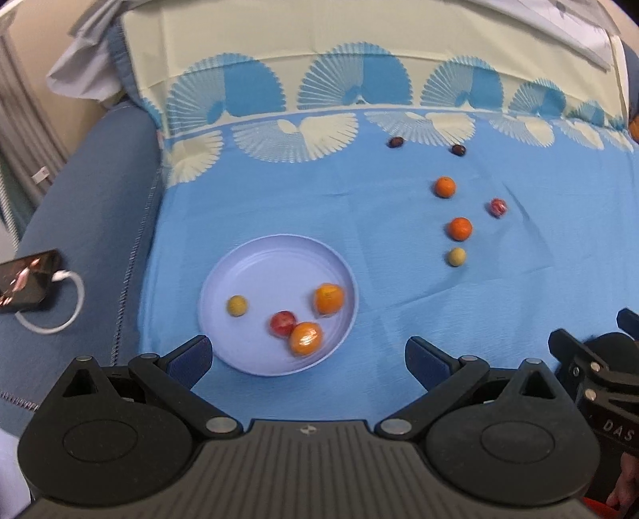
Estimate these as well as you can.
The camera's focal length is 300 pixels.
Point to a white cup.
This image doesn't seem to have a white cup in it.
How far off is the pale lilac plate from whoever took this picture?
~40.9 cm
Can the camera see the red fruit right now?
yes
